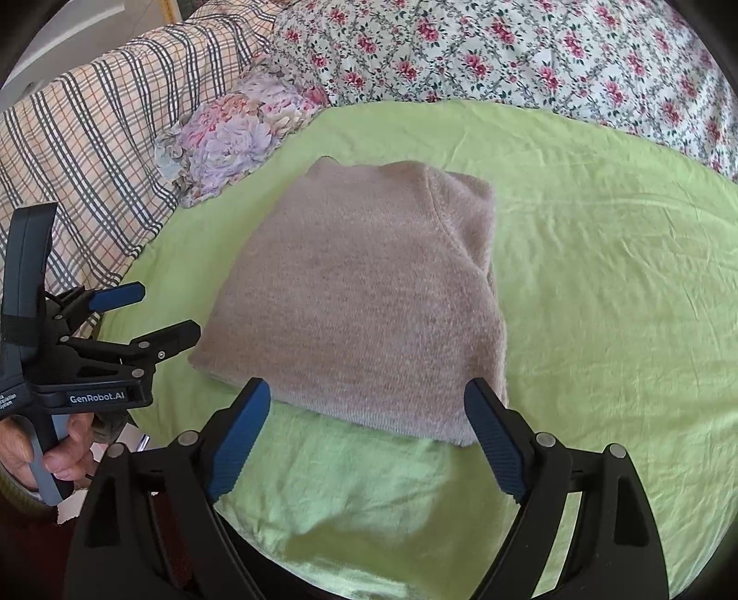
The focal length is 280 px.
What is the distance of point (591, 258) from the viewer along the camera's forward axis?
0.221m

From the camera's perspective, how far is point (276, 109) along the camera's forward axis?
0.566 meters

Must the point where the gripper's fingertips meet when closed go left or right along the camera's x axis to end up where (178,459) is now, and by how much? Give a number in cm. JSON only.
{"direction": "left", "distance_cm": 5.4}

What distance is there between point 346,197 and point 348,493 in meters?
0.255

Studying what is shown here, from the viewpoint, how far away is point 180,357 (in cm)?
24.9

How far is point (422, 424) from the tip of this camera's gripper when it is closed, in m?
0.048

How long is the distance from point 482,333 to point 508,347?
0.180 feet

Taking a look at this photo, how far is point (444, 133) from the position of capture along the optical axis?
16.72 inches

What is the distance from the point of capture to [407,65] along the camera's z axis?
0.431 meters

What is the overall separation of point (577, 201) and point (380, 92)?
1.607ft

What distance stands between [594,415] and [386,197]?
0.258 meters

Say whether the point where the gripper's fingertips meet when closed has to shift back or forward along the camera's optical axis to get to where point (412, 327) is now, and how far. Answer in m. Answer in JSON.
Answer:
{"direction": "forward", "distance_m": 0.047}

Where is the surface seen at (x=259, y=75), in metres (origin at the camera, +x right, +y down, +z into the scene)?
(-0.291, -0.626, 0.552)

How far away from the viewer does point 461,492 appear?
13.9cm

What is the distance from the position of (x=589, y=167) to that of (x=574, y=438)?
1.344 ft

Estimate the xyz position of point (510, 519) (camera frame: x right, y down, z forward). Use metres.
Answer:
(0.083, 0.124, 0.111)

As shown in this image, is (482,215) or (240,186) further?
(240,186)

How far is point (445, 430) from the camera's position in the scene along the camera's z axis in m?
0.143

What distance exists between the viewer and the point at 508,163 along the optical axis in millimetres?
356

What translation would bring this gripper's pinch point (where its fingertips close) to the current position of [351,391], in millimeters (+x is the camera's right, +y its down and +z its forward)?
(-10, 16, 34)

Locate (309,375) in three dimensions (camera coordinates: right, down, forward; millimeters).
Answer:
(-35, 45, 173)

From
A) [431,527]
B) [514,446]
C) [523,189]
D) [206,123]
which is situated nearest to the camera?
[514,446]

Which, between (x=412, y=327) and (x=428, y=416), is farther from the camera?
(x=412, y=327)

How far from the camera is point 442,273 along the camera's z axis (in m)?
0.187

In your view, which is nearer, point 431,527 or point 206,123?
point 431,527

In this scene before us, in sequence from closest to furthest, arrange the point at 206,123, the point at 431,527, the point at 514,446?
the point at 514,446 < the point at 431,527 < the point at 206,123

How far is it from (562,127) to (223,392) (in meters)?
0.634
